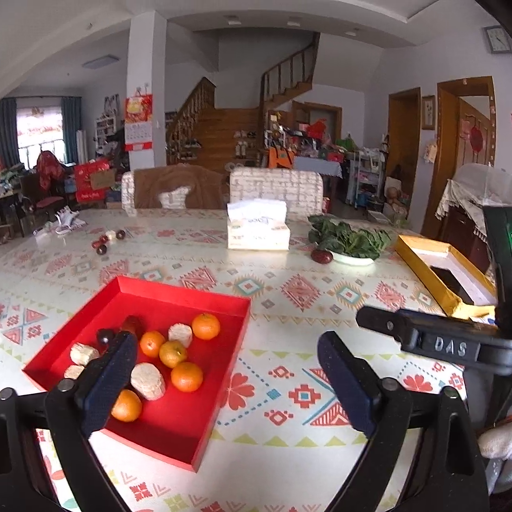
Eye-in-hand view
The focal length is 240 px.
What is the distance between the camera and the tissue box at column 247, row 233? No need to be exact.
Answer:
53 cm.
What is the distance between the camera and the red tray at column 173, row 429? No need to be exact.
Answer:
20 cm.
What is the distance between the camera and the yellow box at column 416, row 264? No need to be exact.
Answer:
45 cm.
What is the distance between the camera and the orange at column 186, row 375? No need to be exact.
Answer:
23 cm.
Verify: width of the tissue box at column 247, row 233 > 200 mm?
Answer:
No.
